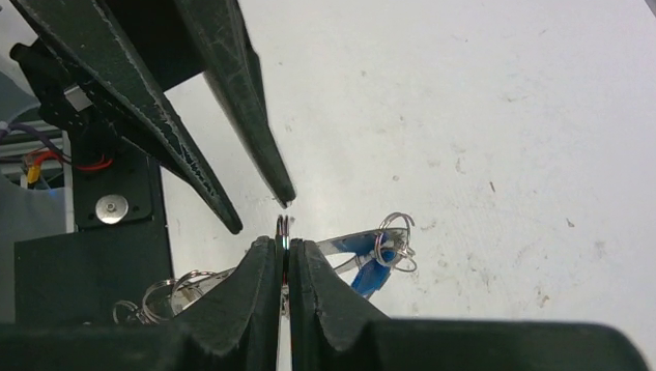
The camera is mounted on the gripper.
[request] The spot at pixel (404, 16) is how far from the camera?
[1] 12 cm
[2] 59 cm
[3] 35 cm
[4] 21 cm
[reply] [2]
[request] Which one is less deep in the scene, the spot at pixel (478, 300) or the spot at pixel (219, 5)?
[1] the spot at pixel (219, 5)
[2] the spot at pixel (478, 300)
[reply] [1]
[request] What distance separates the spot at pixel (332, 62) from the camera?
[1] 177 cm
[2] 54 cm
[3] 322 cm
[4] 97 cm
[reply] [2]
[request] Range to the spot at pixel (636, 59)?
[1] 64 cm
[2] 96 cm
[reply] [1]
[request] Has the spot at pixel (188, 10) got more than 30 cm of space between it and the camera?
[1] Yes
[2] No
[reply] [2]
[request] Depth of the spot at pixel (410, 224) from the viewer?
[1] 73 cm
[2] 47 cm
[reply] [2]
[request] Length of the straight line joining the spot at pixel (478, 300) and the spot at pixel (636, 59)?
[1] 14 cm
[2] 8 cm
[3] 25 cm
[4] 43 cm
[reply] [4]
